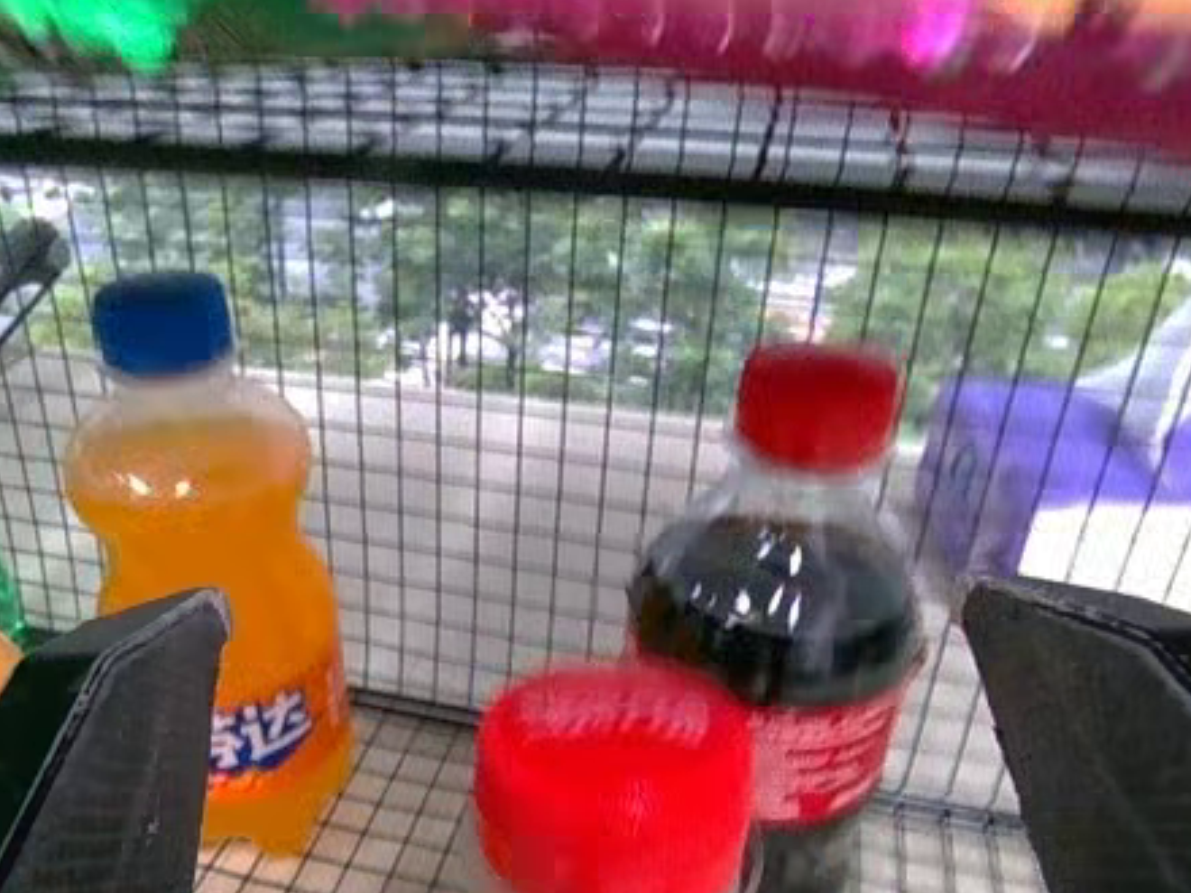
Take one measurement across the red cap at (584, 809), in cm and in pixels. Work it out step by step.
Actual size ≈ 3.2 cm
Endpoints: (475, 809), (753, 809)
Size in the image = 753 − 475 = 278 px
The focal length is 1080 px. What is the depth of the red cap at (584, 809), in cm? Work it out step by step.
Distance = focal length × actual size ÷ size in the image = 1080 × 3.2 ÷ 278 = 12.4 cm
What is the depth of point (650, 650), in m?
0.23
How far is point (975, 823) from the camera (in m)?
0.32
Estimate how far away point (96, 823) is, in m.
0.07
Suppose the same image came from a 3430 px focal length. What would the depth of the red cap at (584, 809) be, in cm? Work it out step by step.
Distance = focal length × actual size ÷ size in the image = 3430 × 3.2 ÷ 278 = 39.5 cm
